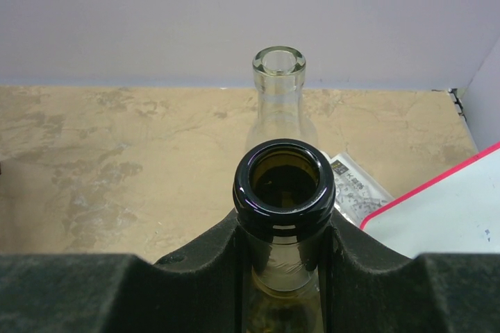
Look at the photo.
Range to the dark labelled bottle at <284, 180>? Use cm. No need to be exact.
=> 11 cm
